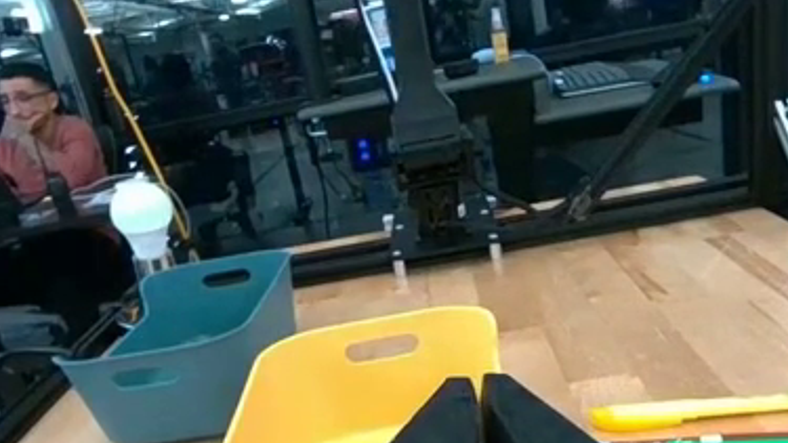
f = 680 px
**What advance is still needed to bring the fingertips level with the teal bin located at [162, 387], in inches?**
12.4 inches

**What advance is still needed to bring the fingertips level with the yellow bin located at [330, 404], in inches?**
11.5 inches

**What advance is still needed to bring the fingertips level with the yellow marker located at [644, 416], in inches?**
10.4 inches

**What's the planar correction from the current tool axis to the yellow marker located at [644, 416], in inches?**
right: 4.9 inches, down: 6.2 inches

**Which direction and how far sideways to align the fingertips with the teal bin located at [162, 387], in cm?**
left: 18.5 centimetres

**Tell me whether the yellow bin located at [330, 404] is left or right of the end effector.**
left

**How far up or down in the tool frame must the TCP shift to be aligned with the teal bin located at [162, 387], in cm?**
down: 16.6 centimetres

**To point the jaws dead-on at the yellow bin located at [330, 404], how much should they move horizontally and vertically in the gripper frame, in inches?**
left: 2.7 inches, down: 6.6 inches

